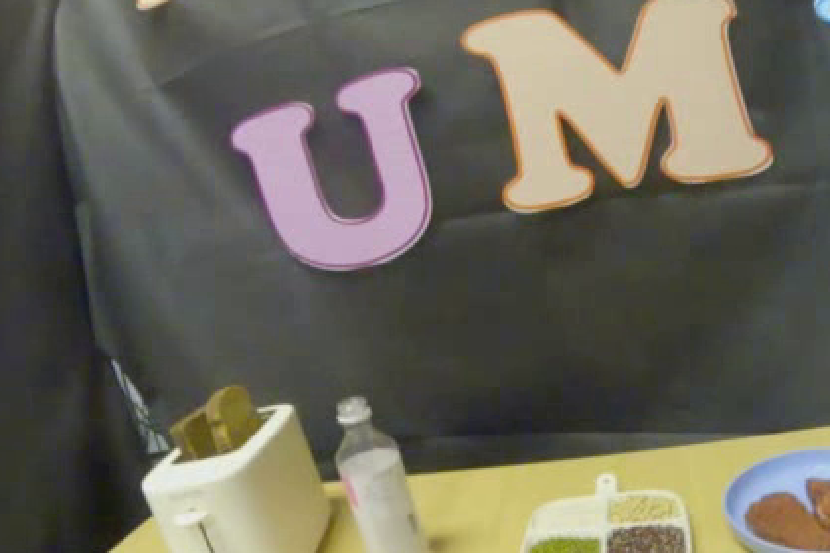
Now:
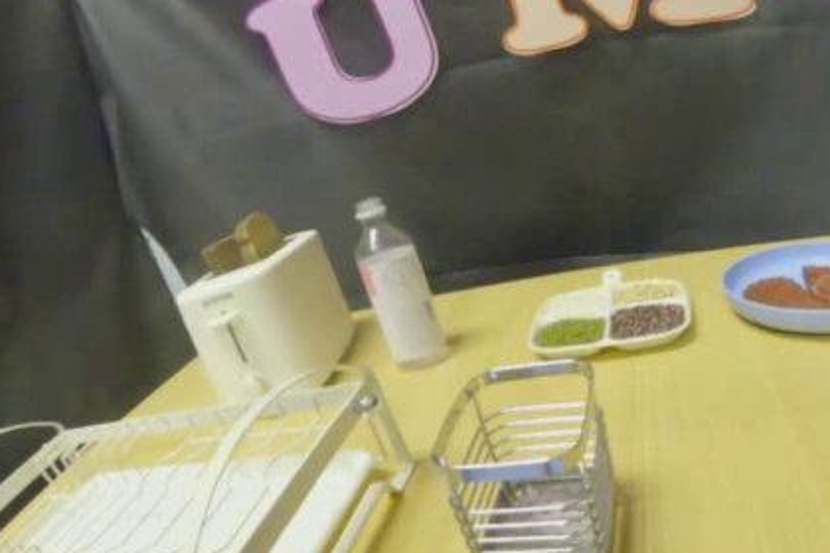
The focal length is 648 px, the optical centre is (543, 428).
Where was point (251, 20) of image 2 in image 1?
[237, 138]
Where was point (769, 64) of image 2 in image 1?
[782, 226]
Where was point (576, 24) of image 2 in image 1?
[581, 179]
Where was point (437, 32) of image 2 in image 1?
[433, 176]
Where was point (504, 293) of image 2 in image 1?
[491, 484]
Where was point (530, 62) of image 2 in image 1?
[530, 219]
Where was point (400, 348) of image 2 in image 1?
out of view
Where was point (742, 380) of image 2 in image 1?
out of view
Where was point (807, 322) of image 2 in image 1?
out of view
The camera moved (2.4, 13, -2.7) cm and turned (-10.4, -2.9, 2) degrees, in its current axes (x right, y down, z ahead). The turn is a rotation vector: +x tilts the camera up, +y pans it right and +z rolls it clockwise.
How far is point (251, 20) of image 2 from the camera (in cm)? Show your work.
Match in image 1: (237, 138)
Lens distortion: too large to triangulate
Estimated depth ≈ 75.2 cm
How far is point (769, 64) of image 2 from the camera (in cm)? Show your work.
Match in image 1: (782, 226)
Lens distortion: too large to triangulate
Estimated depth ≈ 69.2 cm
